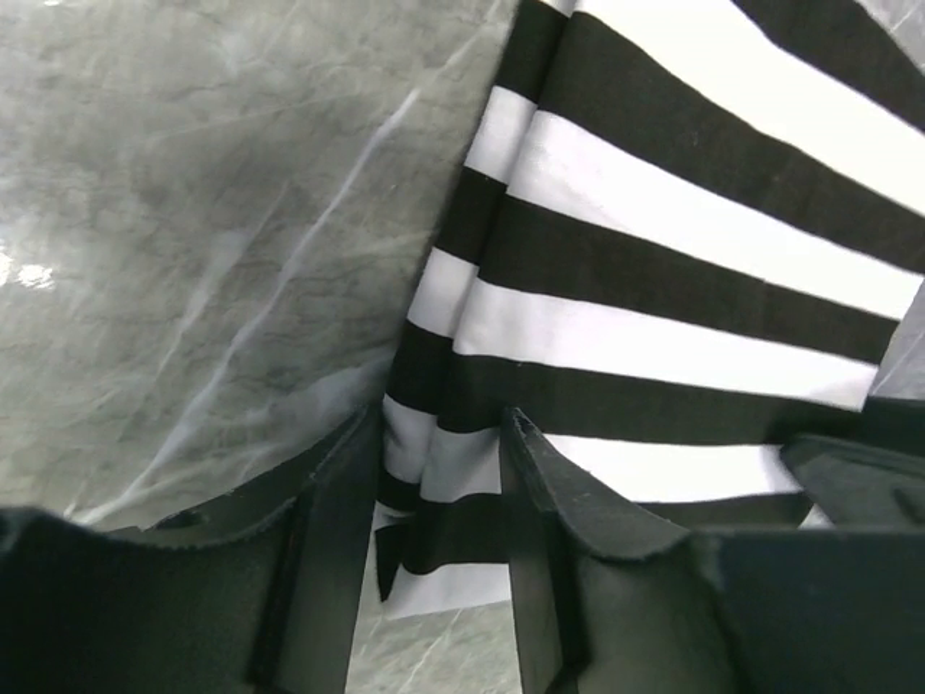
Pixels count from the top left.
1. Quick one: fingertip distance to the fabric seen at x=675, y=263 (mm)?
78
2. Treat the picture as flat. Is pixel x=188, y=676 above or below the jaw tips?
below
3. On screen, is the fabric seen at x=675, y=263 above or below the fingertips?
above
